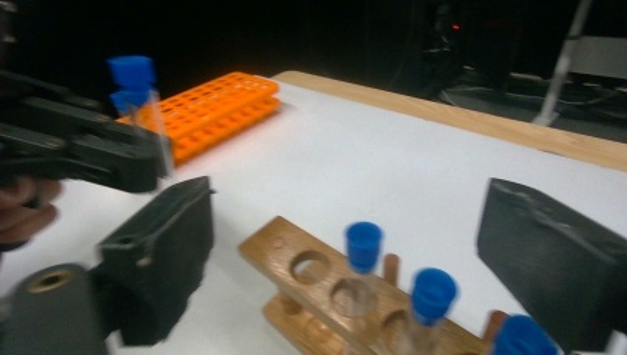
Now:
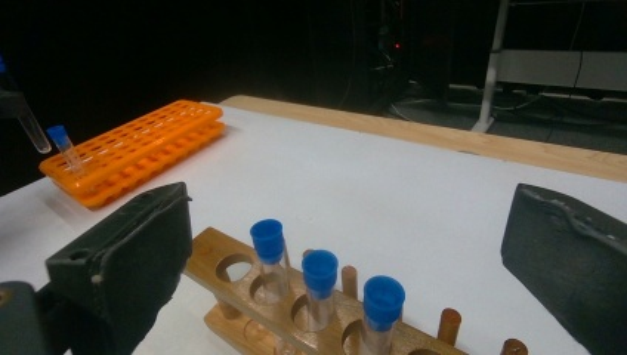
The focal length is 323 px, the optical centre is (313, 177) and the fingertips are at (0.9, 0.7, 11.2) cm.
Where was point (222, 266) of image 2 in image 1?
[294, 263]
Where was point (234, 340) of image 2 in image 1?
[294, 338]
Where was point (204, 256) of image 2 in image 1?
[275, 250]
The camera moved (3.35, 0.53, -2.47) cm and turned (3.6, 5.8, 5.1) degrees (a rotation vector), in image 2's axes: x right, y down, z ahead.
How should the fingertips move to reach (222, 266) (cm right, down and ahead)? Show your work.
In image 1: (294, 263)
Lens distortion: small
Corrected for the turn = (294, 263) rotated by (-3.6, -5.8, -5.1) degrees = (269, 289)
Disparity in x = 269 - 222 = 47 px
Pixels from centre = 269 - 313 = -44 px
Depth = (focal length × move right - pixels from centre × move ahead) / disparity = (323 × 3.35 - (-44) × (-2.47)) / 47 = (1082.05 - 108.68) / 47 = 973.37 / 47 = 20.7 cm
Right of the camera = (x - centre x) × depth / focal length = (222 - 313) × 20.7 / 323 = -5.8 cm
Down from the camera = (y - centre y) × depth / focal length = (266 - 177) × 20.7 / 323 = 5.7 cm
From the fingertips = (right, down, depth) - fingertips = (-5.8, 5.7, 20.7) - (0.9, 0.7, 11.2) = (-6.7, 5.0, 9.5) cm
If I closed now, would that point be between the fingertips? no
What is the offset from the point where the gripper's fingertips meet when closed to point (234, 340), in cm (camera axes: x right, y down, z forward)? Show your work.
In image 1: (294, 338)
Lens distortion: small
Corrected for the turn = (294, 338) rotated by (-3.6, -5.8, -5.1) degrees = (276, 368)
Disparity in x = 276 - 234 = 42 px
Pixels from centre = 276 - 313 = -37 px
Depth = (focal length × move right - pixels from centre × move ahead) / disparity = (323 × 3.35 - (-37) × (-2.47)) / 42 = (1082.05 - 91.39) / 42 = 990.66 / 42 = 23.6 cm
Right of the camera ≈ -5.8 cm
Down from the camera ≈ 12.1 cm
From the fingertips = (right, down, depth) - fingertips = (-5.8, 12.1, 23.6) - (0.9, 0.7, 11.2) = (-6.7, 11.4, 12.4) cm
If I closed now, would that point be between the fingertips? no
